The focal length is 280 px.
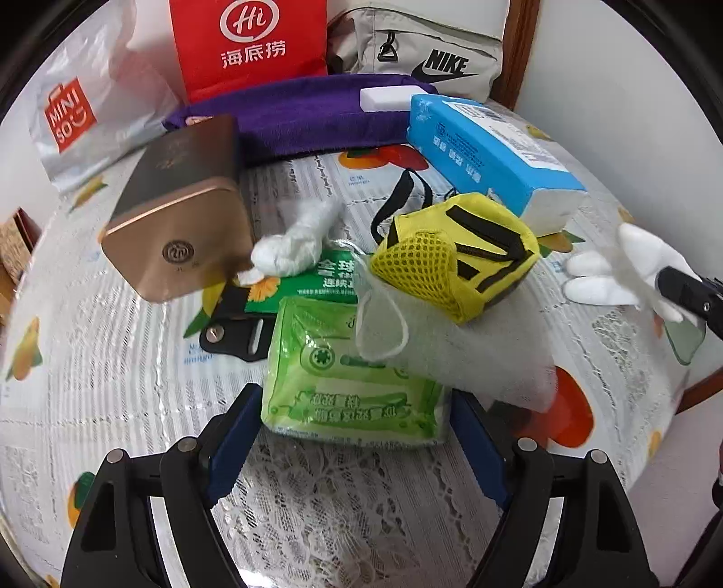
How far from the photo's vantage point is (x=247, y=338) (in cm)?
13.0

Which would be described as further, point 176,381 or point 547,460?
point 176,381

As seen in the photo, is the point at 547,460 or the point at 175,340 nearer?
the point at 547,460

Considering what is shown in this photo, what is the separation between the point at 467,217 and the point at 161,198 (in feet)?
0.569

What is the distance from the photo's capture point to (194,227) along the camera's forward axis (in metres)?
0.113

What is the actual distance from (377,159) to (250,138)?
4.46 inches

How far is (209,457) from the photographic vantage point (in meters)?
0.065

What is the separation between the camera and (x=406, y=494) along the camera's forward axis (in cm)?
9.9

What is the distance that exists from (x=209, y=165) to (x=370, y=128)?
16.5 centimetres

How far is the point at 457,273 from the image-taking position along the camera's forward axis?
118mm

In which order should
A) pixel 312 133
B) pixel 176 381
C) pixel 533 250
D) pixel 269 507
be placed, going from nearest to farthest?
pixel 269 507 → pixel 176 381 → pixel 533 250 → pixel 312 133

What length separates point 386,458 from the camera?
108mm

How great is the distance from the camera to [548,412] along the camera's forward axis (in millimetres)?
115

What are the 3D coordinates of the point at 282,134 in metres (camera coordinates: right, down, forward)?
(-0.062, -0.150, 0.191)

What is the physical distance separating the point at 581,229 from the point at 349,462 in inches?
11.48

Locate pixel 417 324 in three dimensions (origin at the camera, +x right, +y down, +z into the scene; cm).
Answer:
(2.2, 0.4, 10.0)

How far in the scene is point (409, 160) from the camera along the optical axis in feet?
0.743
